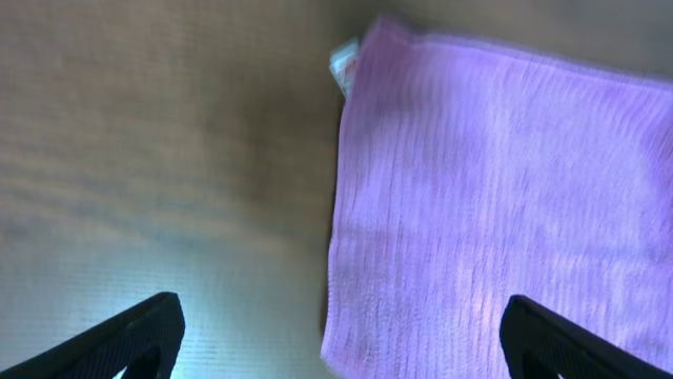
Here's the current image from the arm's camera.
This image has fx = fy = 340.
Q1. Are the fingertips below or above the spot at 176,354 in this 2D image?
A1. above

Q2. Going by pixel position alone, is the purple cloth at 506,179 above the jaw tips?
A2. yes

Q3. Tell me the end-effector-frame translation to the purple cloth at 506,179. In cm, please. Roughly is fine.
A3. 12 cm right, 3 cm down, 16 cm forward

